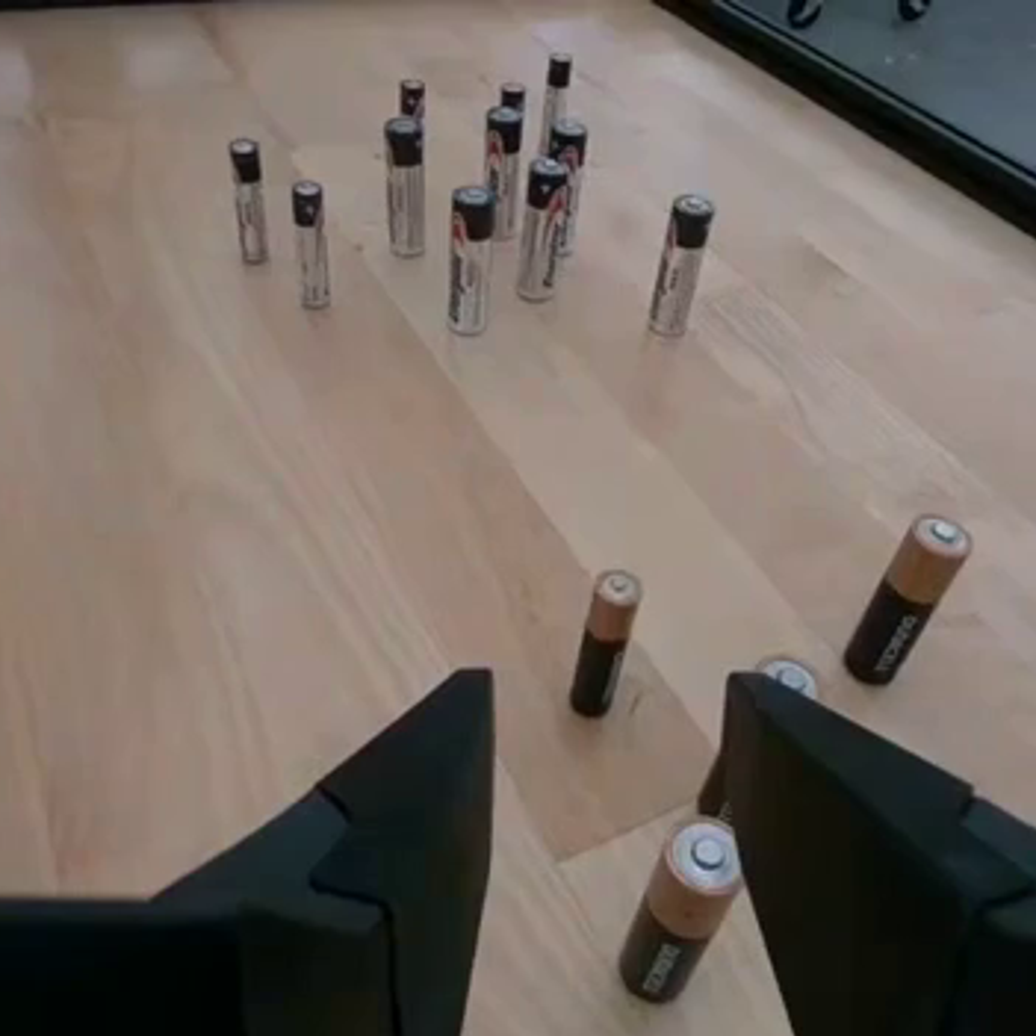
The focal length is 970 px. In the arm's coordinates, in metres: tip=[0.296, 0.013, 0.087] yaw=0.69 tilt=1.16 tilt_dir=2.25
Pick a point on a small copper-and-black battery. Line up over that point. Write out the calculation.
Small copper-and-black battery: at (692, 886)
Going straight down, the gripper lands at: (567, 1014)
Error right in the image ~ 0.017 m
Error up in the image ~ 0.003 m
Image right, in the arm's axes = (cos(yaw), sin(yaw)) = (cos(0.69), sin(0.69)) = (0.771, 0.637)
Image up, in the arm's axes = (-sin(yaw), cos(yaw)) = (-0.637, 0.771)
Move = error right * image right + error up * image up = 0.017 * (0.771, 0.637) + 0.003 * (-0.637, 0.771) = (0.011, 0.013) m
New position = tip + move = (0.296, 0.013) + (0.011, 0.013) = (0.307, 0.026) m
Length of the move = sqrt(0.011**2 + 0.013**2) = 0.017 m
Lined up to begin with (within 0.02 m)? 0.017 < 0.02, so yes
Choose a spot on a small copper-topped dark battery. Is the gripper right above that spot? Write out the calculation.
Small copper-topped dark battery: at (937, 547)
Going straight down, the gripper lands at: (567, 1014)
Error right in the image ~ 0.080 m
Error up in the image ~ 0.082 m
Image right, in the arm's axes = (cos(yaw), sin(yaw)) = (cos(0.69), sin(0.69)) = (0.771, 0.637)
Image up, in the arm's axes = (-sin(yaw), cos(yaw)) = (-0.637, 0.771)
Move = error right * image right + error up * image up = 0.080 * (0.771, 0.637) + 0.082 * (-0.637, 0.771) = (0.009, 0.114) m
New position = tip + move = (0.296, 0.013) + (0.009, 0.114) = (0.305, 0.127) m
Length of the move = sqrt(0.009**2 + 0.114**2) = 0.114 m
Lined up (within 0.02 m)? 0.114 >= 0.02, so no
